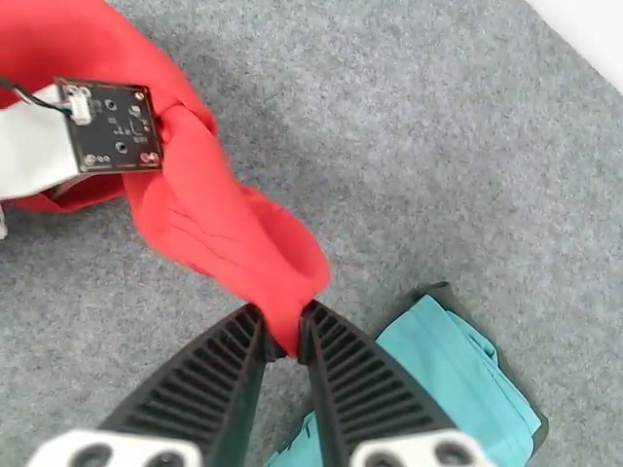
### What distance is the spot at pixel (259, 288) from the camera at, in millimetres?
132 mm

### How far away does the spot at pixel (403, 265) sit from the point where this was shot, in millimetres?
334 mm

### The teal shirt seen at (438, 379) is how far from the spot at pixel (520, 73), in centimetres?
25.5 cm

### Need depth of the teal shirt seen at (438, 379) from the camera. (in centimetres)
30.6 cm

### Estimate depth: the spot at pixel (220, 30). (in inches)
11.5 in

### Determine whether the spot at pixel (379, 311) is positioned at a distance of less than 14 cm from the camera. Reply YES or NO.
NO

